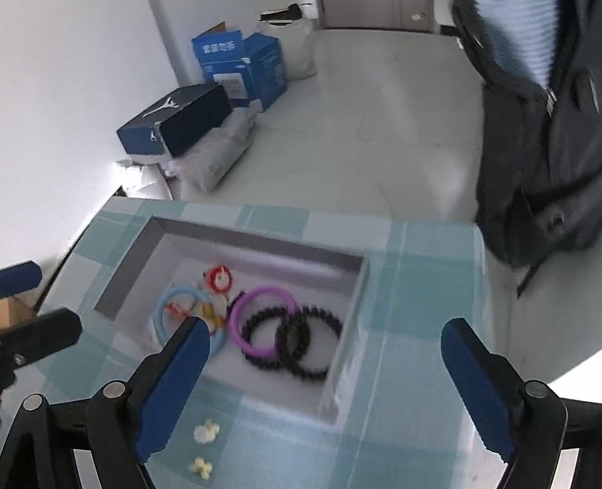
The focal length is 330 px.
Could you estimate how far the surface at x=411, y=443 is from the camera in cm? Number only.
16.8

What is the depth value of the surface at x=345, y=119 in cm? Number only.
117.5

How far into the scene is the surface at x=355, y=39, counting from the camera in cm? Number only.
177.3

Can you tell me whether the surface at x=199, y=247 or the surface at x=273, y=112 is closer to the camera?
surface at x=199, y=247

So is the surface at x=236, y=257 further from the camera than 33 centimetres, would you say? Answer yes or no.
no

distance camera the surface at x=349, y=329
Report lengths in cm. Number only.
16.8

what's the real distance the surface at x=355, y=39 to the surface at x=199, y=247
Report lengths in cm. Number only.
204.5

